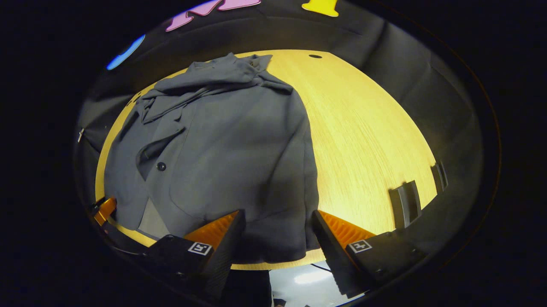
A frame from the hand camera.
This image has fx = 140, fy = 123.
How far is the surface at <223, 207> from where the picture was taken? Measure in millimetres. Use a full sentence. The depth of the surface at <223, 207> is 140 mm.
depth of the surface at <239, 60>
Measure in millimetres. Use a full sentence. The depth of the surface at <239, 60> is 355 mm.
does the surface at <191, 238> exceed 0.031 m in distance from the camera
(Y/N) Y
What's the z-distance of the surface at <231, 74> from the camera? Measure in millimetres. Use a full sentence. From where the picture was taken, the surface at <231, 74> is about 216 mm away.
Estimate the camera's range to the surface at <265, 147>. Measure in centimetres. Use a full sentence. Along the camera's viewing axis, the surface at <265, 147> is 17.5 cm out.
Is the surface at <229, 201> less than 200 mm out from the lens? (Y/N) Y
